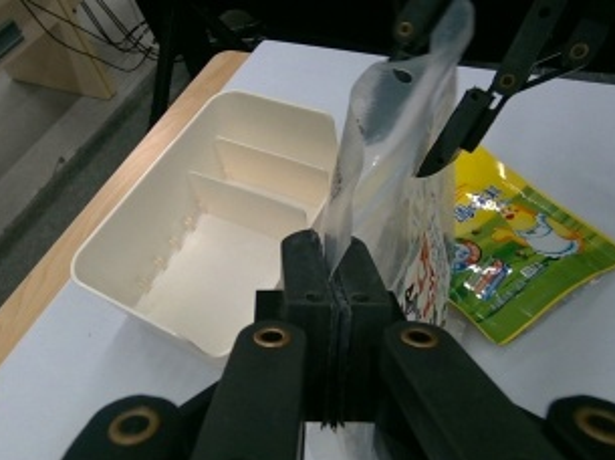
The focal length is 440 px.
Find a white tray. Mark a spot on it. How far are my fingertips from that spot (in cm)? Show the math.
Where the fingertips would meet: pixel (312, 271), depth ≈ 11.4 cm
White tray: pixel (178, 257), depth ≈ 43.1 cm
Ahead = object depth - fingertip depth = 43.1 - 11.4 = 31.7 cm
Right of the fingertips ≈ -10.4 cm
Down from the fingertips ≈ 0.7 cm
Distance = sqrt(ahead^2 + right^2 + down^2) = sqrt(31.7^2 + (-10.4)^2 + 0.7^2) = 33.4 cm
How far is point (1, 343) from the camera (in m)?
0.435
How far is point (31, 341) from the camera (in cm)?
40.9
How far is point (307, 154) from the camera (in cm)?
43.3
